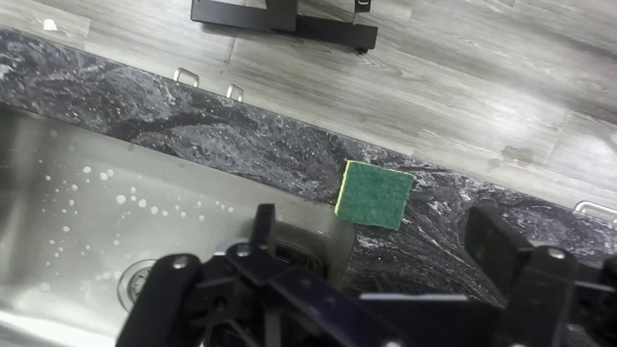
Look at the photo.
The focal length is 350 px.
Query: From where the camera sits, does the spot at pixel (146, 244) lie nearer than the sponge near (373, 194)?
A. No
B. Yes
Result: A
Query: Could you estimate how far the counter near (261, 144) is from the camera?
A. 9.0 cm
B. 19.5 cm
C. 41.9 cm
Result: C
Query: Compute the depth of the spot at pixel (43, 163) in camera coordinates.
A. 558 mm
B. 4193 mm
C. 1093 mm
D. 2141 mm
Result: A
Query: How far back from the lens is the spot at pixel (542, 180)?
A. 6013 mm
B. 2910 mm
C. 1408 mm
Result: C
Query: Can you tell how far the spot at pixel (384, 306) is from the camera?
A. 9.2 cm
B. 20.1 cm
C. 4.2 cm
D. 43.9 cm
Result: A
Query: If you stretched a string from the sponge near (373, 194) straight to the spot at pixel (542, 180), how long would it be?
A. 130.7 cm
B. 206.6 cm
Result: A
